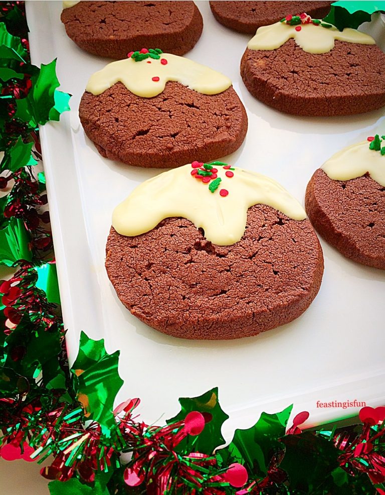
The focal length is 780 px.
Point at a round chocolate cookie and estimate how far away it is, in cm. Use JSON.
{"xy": [217, 276], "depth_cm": 25.1}
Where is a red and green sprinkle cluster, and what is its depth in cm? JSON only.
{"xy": [303, 21], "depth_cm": 33.3}
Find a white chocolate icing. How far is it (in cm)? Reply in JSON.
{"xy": [202, 203], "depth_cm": 26.0}
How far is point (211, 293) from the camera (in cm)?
24.9
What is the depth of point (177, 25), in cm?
33.4
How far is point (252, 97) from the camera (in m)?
0.326
